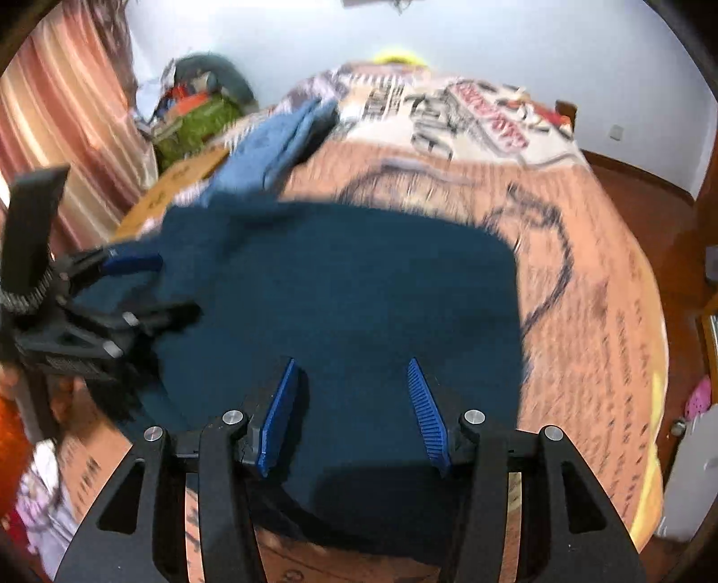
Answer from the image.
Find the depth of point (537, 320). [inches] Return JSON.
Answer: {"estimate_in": 6.4}
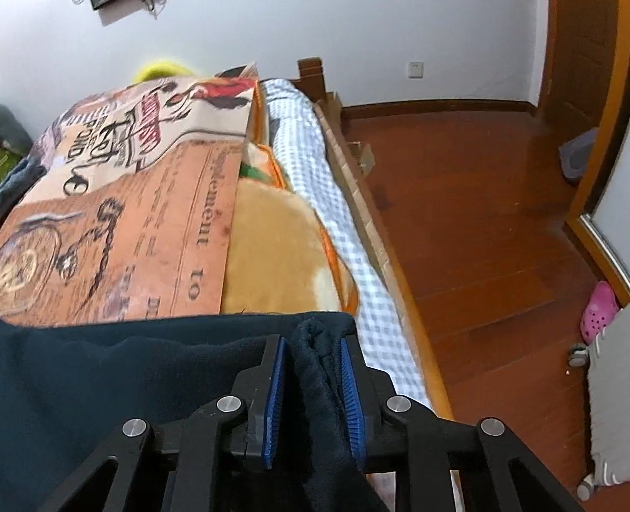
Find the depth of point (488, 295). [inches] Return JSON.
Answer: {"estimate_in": 29.0}
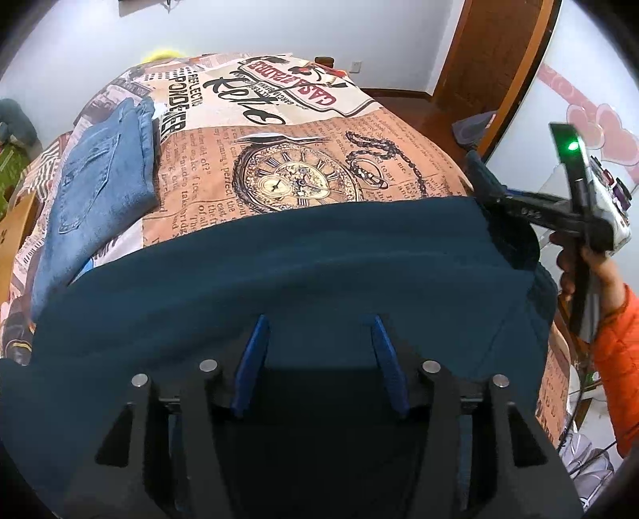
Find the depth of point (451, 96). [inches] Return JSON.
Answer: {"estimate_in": 60.1}
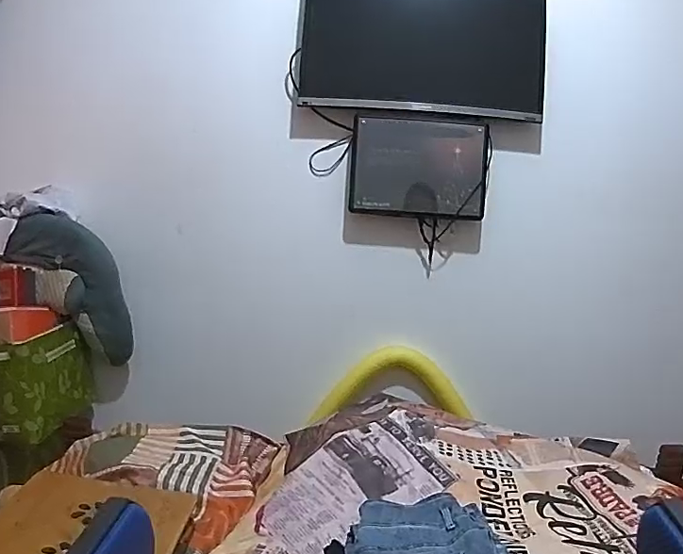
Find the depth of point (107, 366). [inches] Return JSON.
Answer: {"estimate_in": 72.9}
